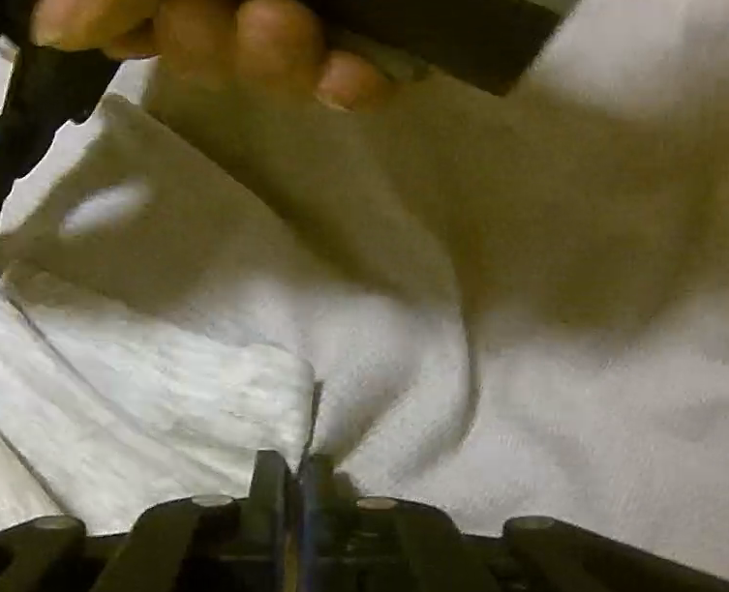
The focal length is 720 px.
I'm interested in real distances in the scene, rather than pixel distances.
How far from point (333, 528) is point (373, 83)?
0.075 meters

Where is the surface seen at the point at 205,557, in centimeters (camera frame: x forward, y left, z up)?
(9.4, 2.2, -3.6)

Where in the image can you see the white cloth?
(118, 393)

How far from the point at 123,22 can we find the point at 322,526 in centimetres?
9.2

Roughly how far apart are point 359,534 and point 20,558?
4.9 cm

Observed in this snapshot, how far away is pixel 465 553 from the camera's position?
3.49 inches

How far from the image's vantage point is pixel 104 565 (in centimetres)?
8.8

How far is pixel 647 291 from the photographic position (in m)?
0.170

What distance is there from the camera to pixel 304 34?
119mm

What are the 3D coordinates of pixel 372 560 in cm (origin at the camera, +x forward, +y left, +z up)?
(9.8, -0.1, -3.7)

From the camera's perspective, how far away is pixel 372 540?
0.102m

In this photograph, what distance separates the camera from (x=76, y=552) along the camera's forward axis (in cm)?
8.6

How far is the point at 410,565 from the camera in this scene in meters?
0.088

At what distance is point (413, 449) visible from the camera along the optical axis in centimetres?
15.6
